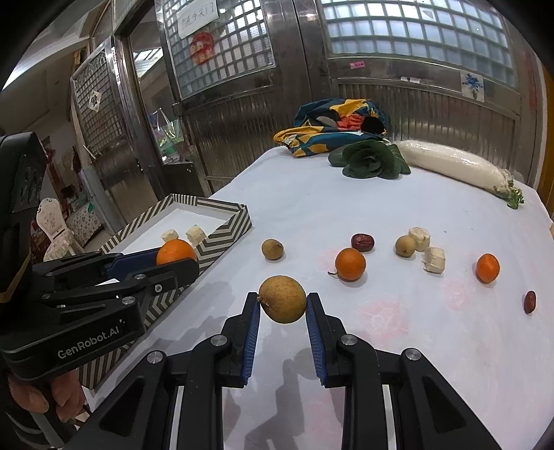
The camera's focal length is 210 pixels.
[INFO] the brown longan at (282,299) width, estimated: 26 mm.
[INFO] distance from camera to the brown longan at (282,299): 109 mm.
